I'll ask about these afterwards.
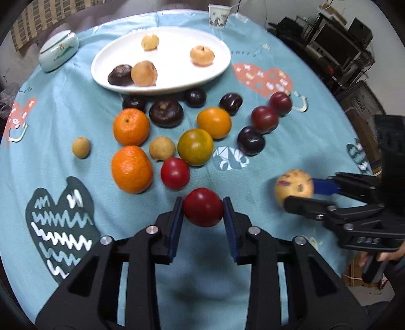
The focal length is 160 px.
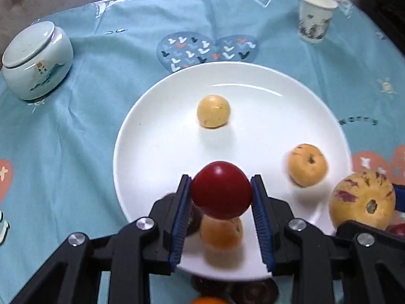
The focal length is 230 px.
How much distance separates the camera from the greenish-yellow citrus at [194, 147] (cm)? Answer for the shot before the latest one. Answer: 15.2 cm
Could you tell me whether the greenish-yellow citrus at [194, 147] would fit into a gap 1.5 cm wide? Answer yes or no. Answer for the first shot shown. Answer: no
